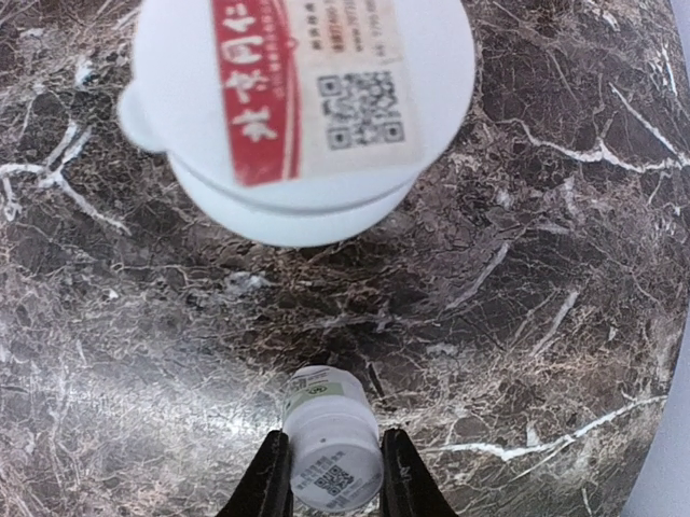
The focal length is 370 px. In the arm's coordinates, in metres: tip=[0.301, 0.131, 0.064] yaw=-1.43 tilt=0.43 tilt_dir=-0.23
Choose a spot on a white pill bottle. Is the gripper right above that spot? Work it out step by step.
White pill bottle: pixel (298, 115)
Spot straight below the gripper: (336, 446)
Error right in the picture ≈ -0.013 m
Error up in the picture ≈ 0.068 m
Picture right, in the arm's axes = (cos(yaw), sin(yaw)) = (cos(-1.43), sin(-1.43)) = (0.140, -0.990)
Picture up, in the arm's axes = (-sin(yaw), cos(yaw)) = (0.990, 0.140)
Move = error right · picture right + error up · picture up = -0.013 · (0.140, -0.990) + 0.068 · (0.990, 0.140) = (0.066, 0.022) m
Target = tip + move = (0.301, 0.131) + (0.066, 0.022) = (0.367, 0.153) m
Distance to move = √(0.066² + 0.022²) = 0.070 m
Lined up (within 0.02 m)? 0.070 ≥ 0.02, so no
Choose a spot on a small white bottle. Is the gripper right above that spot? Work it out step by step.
Small white bottle: pixel (329, 420)
Spot straight below the gripper: (336, 446)
Error right in the picture ≈ -0.003 m
Error up in the picture ≈ 0.010 m
Picture right, in the arm's axes = (cos(yaw), sin(yaw)) = (cos(-1.43), sin(-1.43)) = (0.140, -0.990)
Picture up, in the arm's axes = (-sin(yaw), cos(yaw)) = (0.990, 0.140)
Move = error right · picture right + error up · picture up = -0.003 · (0.140, -0.990) + 0.010 · (0.990, 0.140) = (0.009, 0.004) m
Target = tip + move = (0.301, 0.131) + (0.009, 0.004) = (0.310, 0.135) m
Distance to move = √(0.009² + 0.004²) = 0.010 m
Lined up (within 0.02 m)? 0.010 < 0.02, so yes
